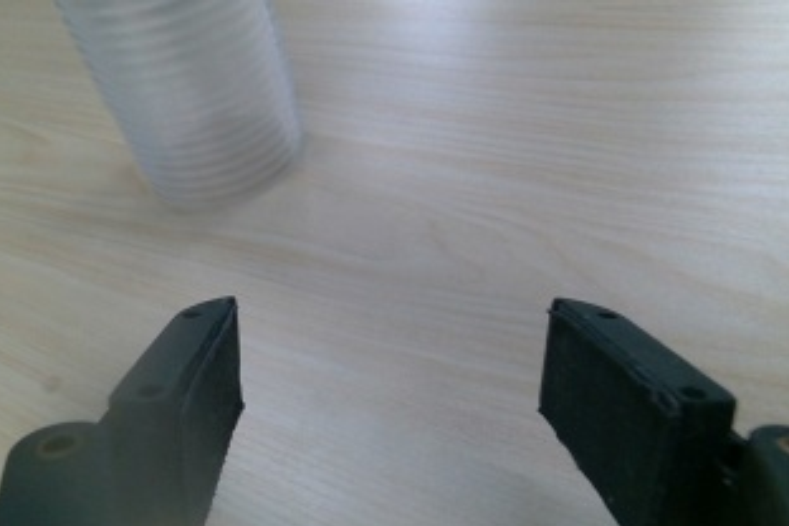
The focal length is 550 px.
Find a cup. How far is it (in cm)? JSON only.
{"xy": [180, 56], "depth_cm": 17.0}
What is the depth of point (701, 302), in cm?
14.8
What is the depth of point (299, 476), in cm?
13.5
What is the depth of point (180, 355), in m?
0.078
